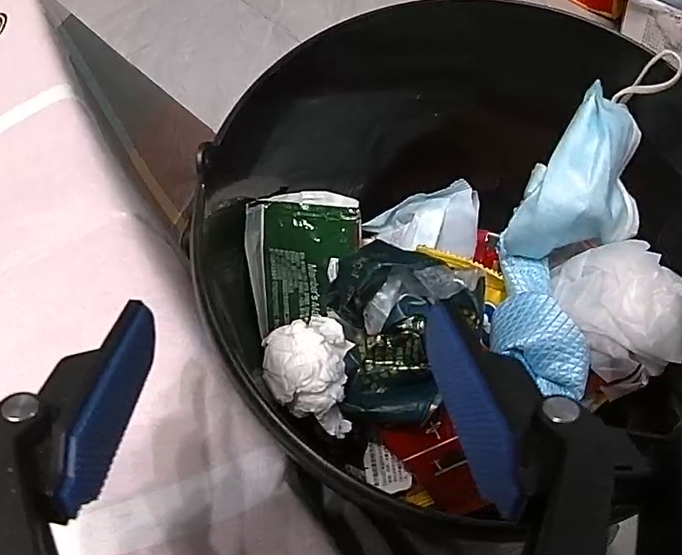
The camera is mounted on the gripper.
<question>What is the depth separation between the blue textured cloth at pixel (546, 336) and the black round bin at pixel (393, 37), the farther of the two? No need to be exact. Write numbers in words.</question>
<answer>thirty-one millimetres</answer>
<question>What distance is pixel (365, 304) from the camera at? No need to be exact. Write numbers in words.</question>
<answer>two hundred two millimetres</answer>
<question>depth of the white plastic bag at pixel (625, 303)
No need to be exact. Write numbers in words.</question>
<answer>one hundred ninety-three millimetres</answer>
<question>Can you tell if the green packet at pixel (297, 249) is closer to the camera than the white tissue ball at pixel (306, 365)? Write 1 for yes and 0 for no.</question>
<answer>0</answer>
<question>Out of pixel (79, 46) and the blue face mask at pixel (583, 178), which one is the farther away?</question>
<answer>pixel (79, 46)</answer>
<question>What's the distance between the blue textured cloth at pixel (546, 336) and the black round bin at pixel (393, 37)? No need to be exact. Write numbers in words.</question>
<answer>one hundred forty-nine millimetres</answer>
